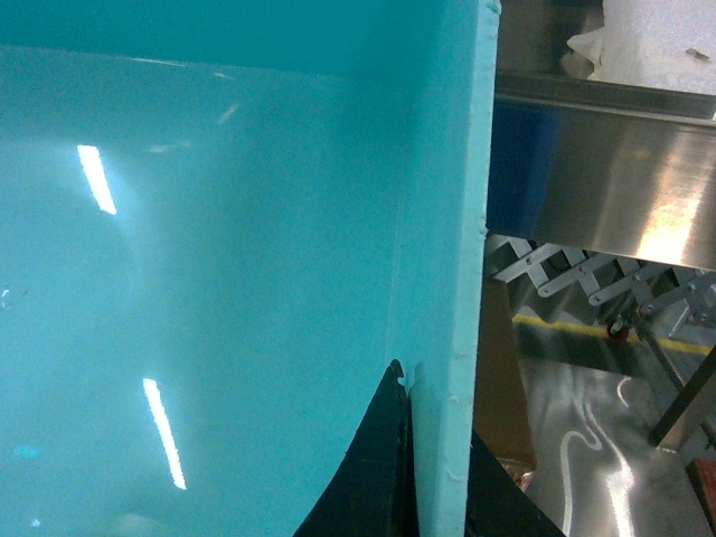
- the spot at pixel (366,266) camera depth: 16.5 cm
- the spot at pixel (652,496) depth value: 82.1 cm
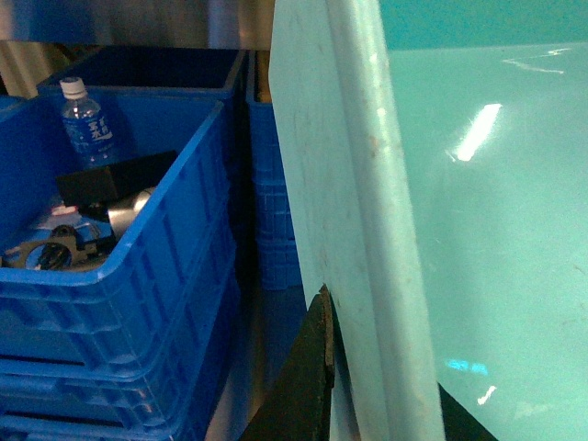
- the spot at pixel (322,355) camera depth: 7.5 cm
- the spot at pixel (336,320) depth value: 9.4 cm
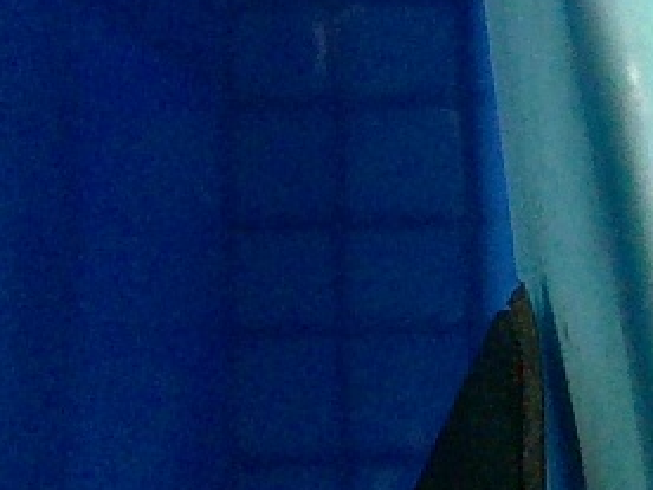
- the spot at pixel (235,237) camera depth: 25.8 cm
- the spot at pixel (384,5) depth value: 25.5 cm
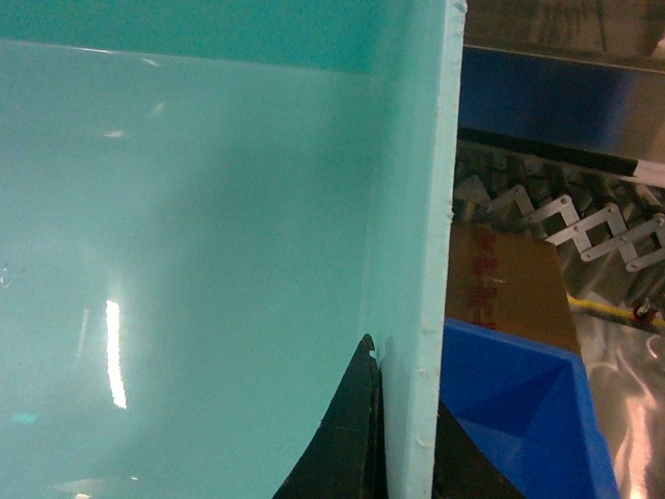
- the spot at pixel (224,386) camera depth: 16.0 cm
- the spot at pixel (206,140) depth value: 17.8 cm
